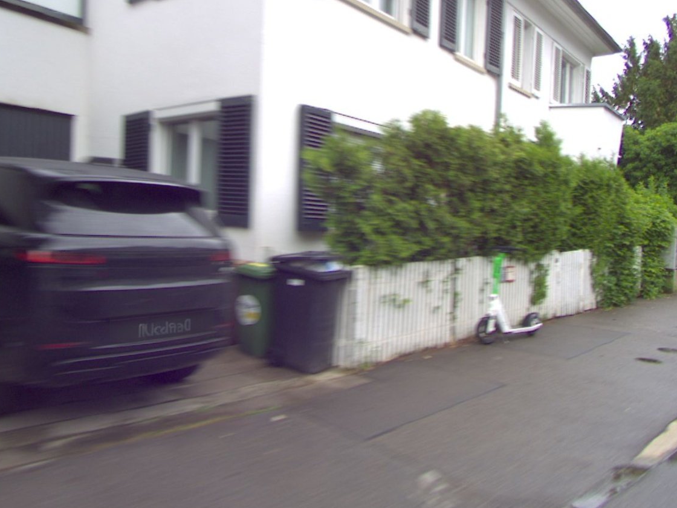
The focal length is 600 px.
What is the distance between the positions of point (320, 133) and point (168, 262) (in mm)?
3566

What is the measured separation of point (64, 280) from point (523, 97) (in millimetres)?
12163

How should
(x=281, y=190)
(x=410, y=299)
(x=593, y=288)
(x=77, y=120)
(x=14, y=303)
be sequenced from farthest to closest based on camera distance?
(x=593, y=288) → (x=77, y=120) → (x=281, y=190) → (x=410, y=299) → (x=14, y=303)

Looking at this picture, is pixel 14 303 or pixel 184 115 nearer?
pixel 14 303

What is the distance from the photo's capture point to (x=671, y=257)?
1391cm

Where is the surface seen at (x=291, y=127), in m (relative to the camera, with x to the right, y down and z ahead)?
(-0.58, -1.49, 7.24)

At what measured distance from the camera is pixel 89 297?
3505 mm

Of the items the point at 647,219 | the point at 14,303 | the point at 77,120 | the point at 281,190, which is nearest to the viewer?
the point at 14,303

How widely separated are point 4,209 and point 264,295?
9.37ft

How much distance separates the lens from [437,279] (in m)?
7.14

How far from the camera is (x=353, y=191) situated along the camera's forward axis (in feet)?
20.8

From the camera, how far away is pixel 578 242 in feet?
35.8

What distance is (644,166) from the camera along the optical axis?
768 inches

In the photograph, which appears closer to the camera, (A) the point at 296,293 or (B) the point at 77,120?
(A) the point at 296,293

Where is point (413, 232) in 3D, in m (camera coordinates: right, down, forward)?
(0.80, -0.23, 6.70)

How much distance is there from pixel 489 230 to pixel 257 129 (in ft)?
10.5

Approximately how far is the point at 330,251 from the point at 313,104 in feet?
6.61

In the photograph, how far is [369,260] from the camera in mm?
6129

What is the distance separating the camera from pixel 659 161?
19.2 meters

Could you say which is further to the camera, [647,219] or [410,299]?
[647,219]

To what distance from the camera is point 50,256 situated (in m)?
3.45

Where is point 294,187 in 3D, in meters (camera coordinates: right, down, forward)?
(-0.55, -0.78, 7.33)

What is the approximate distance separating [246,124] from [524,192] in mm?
3867
